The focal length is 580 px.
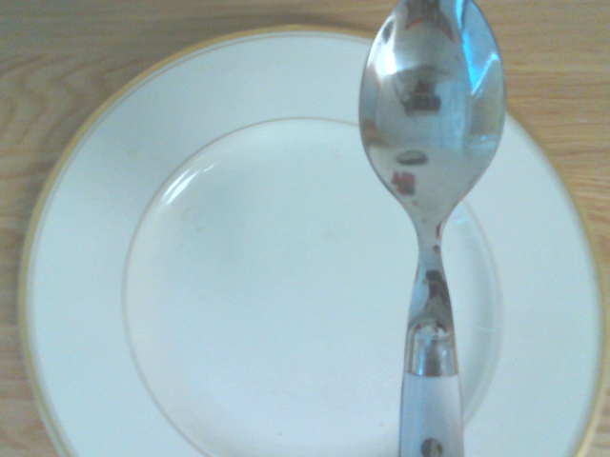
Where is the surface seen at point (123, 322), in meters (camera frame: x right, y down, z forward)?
(-0.077, 0.042, 0.243)

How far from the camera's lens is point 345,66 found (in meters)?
0.25

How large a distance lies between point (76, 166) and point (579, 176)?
0.22 meters

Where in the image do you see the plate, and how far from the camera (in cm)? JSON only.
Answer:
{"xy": [86, 287], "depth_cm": 24.0}

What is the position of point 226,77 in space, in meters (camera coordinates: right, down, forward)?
(-0.034, -0.062, 0.248)

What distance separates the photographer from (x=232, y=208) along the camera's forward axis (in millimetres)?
257

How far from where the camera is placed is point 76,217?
0.24m

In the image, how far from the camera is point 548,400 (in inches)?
9.86

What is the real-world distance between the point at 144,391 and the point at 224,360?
35mm

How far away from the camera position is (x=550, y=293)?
25.7 cm

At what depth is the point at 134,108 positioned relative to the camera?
0.24 metres

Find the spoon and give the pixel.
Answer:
(431, 191)

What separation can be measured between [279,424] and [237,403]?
0.02 metres

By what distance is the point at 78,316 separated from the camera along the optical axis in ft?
0.78

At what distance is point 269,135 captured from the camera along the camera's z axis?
0.26 m

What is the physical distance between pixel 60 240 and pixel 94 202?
0.02 metres
